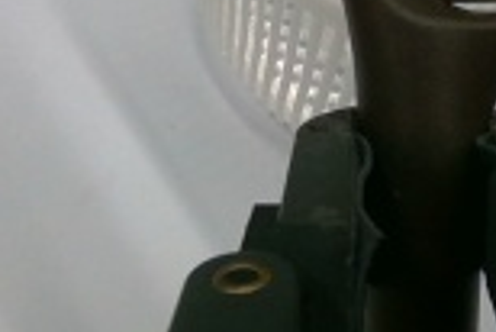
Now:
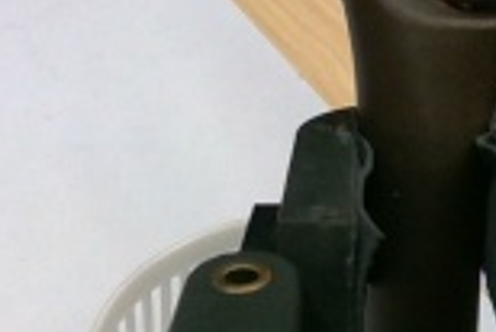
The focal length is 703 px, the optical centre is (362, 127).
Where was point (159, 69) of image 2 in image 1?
out of view
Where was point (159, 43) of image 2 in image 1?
out of view
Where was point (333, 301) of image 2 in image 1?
on the gripper
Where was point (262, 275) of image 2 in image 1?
on the gripper
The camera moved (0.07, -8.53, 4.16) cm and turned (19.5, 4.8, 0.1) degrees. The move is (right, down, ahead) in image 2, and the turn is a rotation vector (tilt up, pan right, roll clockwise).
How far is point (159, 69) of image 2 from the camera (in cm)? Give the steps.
Match in image 1: out of view, so can't triangulate
Depth ≈ 39.6 cm
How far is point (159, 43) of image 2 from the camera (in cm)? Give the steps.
Match in image 1: out of view, so can't triangulate
Depth ≈ 41.2 cm
